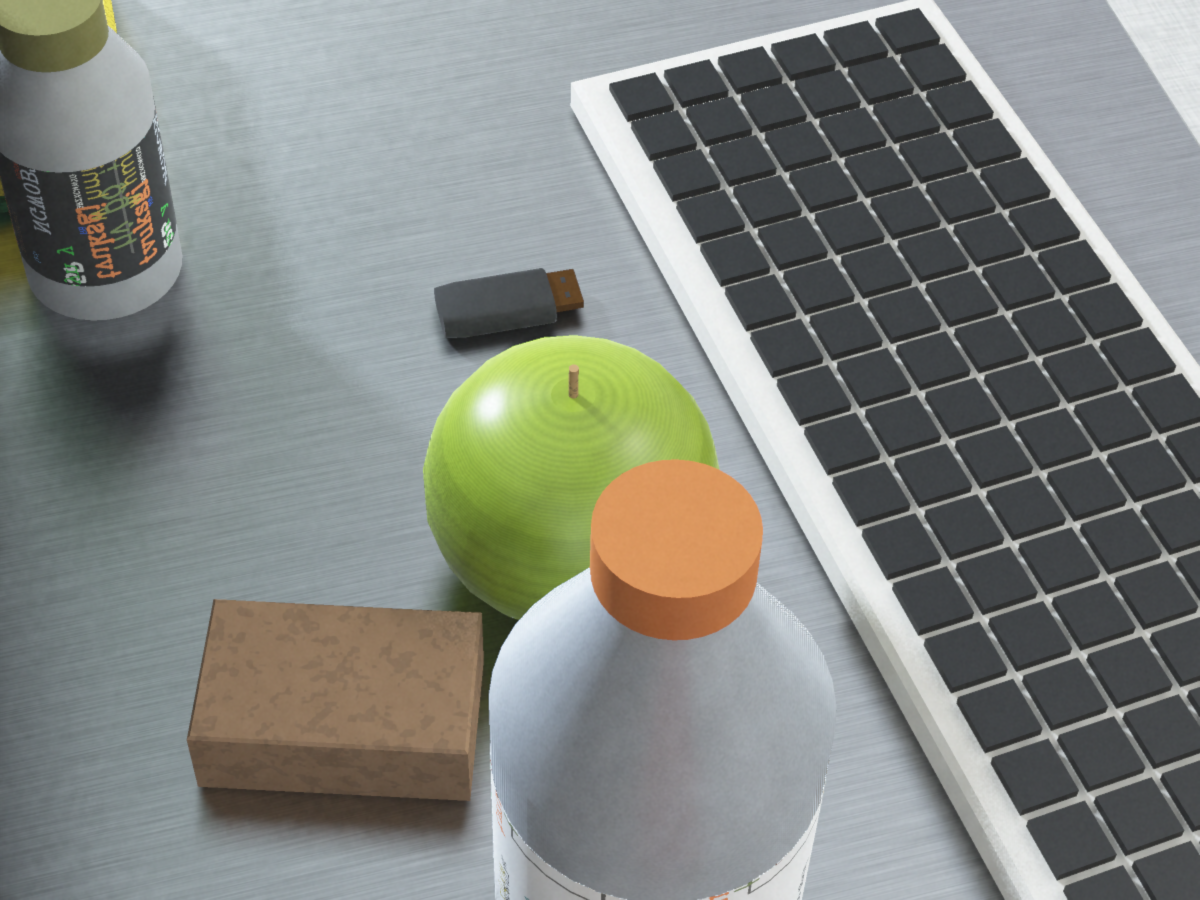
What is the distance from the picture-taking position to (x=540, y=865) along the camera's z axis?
1.396 feet

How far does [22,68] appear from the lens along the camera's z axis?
0.591m

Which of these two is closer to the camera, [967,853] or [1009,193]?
[967,853]

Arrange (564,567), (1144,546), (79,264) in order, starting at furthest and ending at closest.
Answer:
1. (79,264)
2. (1144,546)
3. (564,567)

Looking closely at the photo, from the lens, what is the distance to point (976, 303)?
64.5cm

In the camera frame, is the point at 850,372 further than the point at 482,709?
Yes

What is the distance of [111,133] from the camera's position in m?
0.604

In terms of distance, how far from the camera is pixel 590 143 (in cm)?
70.9

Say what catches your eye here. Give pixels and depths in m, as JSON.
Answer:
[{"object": "bottle", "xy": [660, 711], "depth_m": 0.392}, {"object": "plug", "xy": [506, 301], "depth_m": 0.653}]

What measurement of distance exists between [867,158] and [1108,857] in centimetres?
24.6

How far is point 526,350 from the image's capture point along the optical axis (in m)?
0.564

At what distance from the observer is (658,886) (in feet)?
1.353

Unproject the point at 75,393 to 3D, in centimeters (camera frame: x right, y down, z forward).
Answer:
(-15.3, -1.7, 63.8)

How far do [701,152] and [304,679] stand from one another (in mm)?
228

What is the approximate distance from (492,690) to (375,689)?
0.130m

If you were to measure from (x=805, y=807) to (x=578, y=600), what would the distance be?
0.061m

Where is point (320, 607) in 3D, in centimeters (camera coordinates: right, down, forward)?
(-7.2, 4.1, 56.3)

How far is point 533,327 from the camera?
65.8 centimetres
